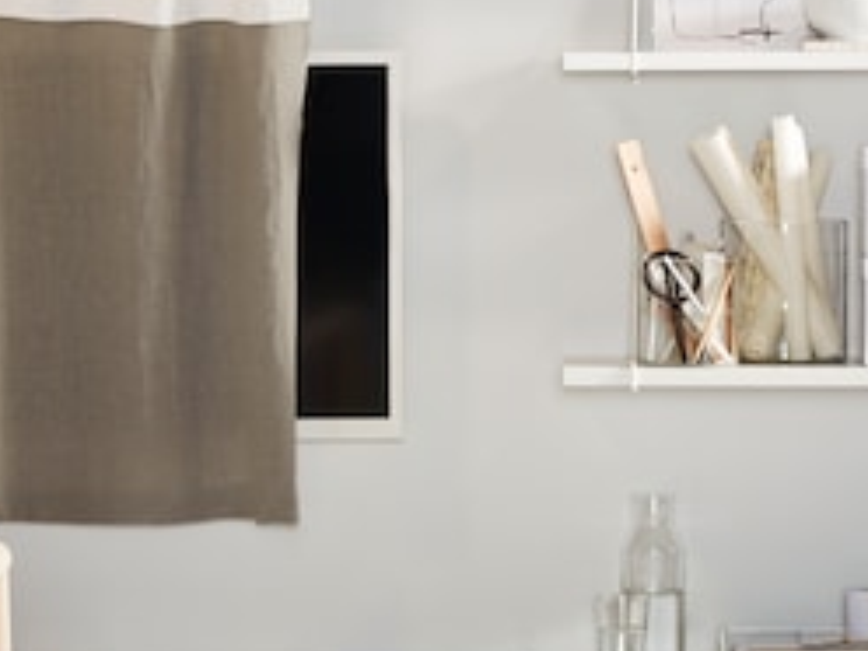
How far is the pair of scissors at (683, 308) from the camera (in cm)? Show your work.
Edge pixels: (689, 250), (690, 367)
Physical size parallel to the image plane: about 14.9 cm
Apparent size = sqrt((690 - 689)^2 + (367 - 250)^2) = 117 px
Focal length: about 2880 px
Depth = focal length * physical size / apparent size = 2880 * 14.9 / 117 = 366.8 cm
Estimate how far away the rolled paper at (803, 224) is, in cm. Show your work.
Edge pixels: (788, 114), (815, 362)
Physical size parallel to the image plane: about 32.1 cm
Apparent size = sqrt((815 - 788)^2 + (362 - 114)^2) = 249 px
Depth = focal length * physical size / apparent size = 2880 * 32.1 / 249 = 371.3 cm
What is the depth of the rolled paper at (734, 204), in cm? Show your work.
Edge pixels: (700, 137), (787, 295)
Physical size parallel to the image plane: about 23.3 cm
Apparent size = sqrt((787 - 700)^2 + (295 - 137)^2) = 180 px
Depth = focal length * physical size / apparent size = 2880 * 23.3 / 180 = 372.8 cm
